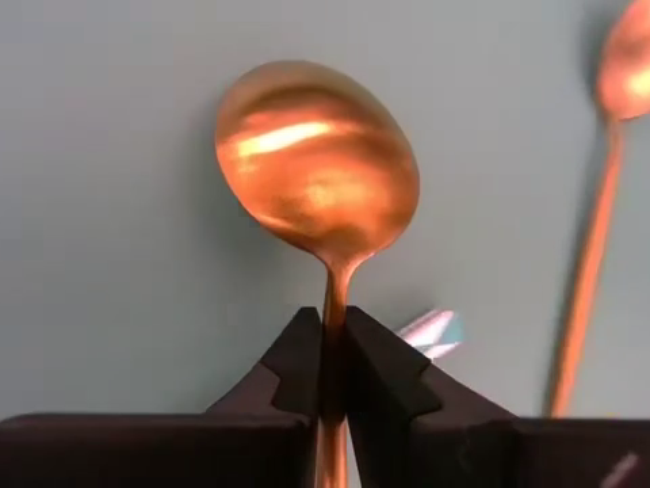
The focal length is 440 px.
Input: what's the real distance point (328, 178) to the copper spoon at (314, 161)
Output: 0.5 cm
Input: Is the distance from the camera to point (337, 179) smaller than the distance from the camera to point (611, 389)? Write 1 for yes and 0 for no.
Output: 1
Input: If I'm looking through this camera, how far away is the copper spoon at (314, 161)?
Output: 9.9 cm
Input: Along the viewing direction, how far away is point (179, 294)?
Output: 11.4 cm
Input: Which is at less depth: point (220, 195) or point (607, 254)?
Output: point (220, 195)
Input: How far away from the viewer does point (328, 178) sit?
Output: 10.0 cm
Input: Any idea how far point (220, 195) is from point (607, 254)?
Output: 18.7 cm
